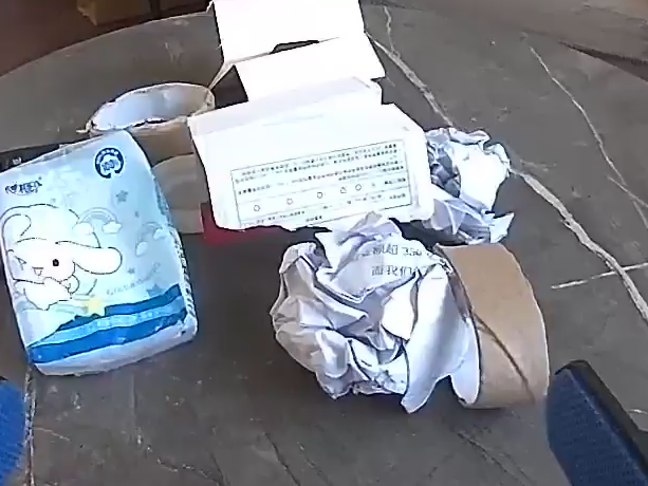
(1) The paper @ <368, 313> width in cm?
Solution: ~5.4 centimetres.
